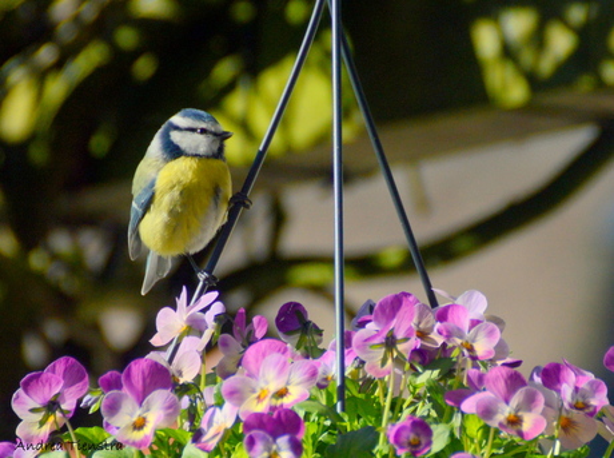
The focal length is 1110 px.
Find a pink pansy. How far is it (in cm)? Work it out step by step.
Location: (271, 385)
Endpoints: (226, 399), (317, 370)
Size in pixels = sqrt((317 - 226)^2 + (399 - 370)^2) = 96 px
True size: about 4.8 cm
Depth = focal length * true size / size in pixels = 1110 * 4.8 / 96 = 55.5 cm
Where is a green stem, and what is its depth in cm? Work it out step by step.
Location: (386, 409)
Endpoints: (381, 447), (393, 365)
Size in pixels = sqrt((393 - 381)^2 + (447 - 365)^2) = 83 px
True size: about 4.3 cm
Depth = focal length * true size / size in pixels = 1110 * 4.3 / 83 = 57.5 cm
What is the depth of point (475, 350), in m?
0.592
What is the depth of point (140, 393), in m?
0.573
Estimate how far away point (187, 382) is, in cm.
59.7
